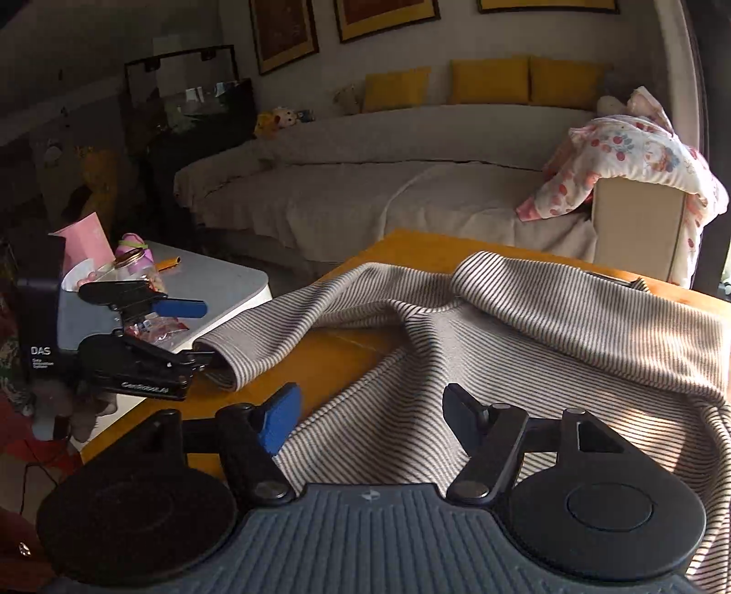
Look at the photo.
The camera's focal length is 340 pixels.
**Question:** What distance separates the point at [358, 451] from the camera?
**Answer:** Approx. 0.7 feet.

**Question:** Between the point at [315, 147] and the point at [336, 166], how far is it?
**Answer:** Approx. 1.2 feet.

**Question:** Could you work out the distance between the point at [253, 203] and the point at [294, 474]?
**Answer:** Approx. 5.2 feet.

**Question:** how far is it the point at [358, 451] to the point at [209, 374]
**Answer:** Approx. 0.5 feet.

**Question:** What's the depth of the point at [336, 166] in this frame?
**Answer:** Approx. 5.6 feet.

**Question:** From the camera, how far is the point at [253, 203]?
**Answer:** Approx. 5.0 feet.

